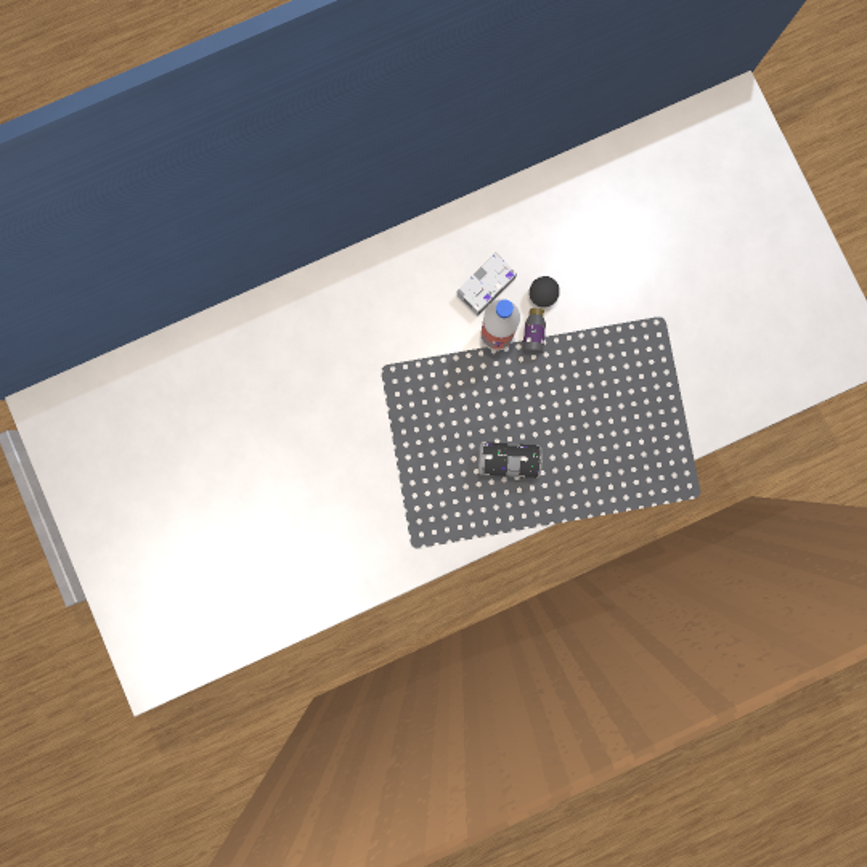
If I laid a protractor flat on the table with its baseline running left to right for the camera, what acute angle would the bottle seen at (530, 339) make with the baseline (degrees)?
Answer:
Approx. 84 degrees.
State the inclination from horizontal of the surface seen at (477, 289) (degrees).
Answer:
Approx. 0 degrees.
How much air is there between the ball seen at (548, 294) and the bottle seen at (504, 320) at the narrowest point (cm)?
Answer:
Approx. 6.1 centimeters.
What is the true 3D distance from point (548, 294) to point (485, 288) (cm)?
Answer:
Approx. 12.8 centimeters.
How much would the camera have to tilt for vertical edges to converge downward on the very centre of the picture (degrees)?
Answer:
Approx. 4 degrees.
